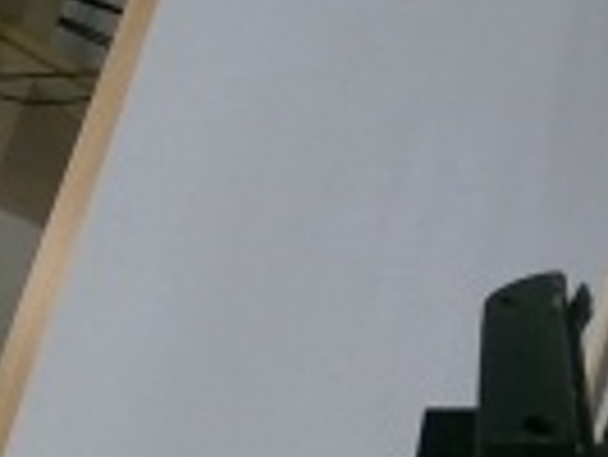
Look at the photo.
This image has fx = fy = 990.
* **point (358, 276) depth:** 0.35 metres
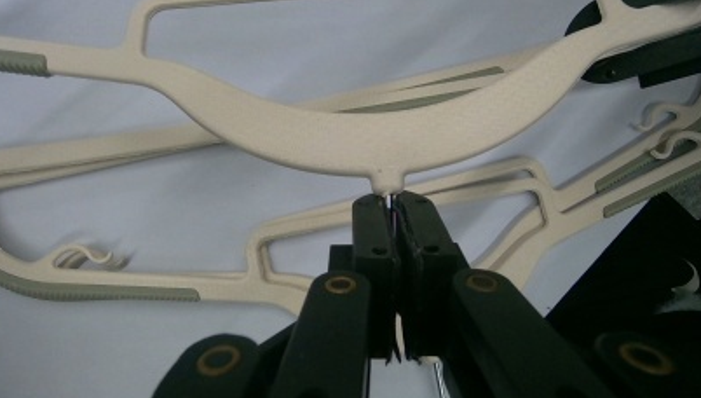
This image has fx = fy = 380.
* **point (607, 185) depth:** 0.20 metres
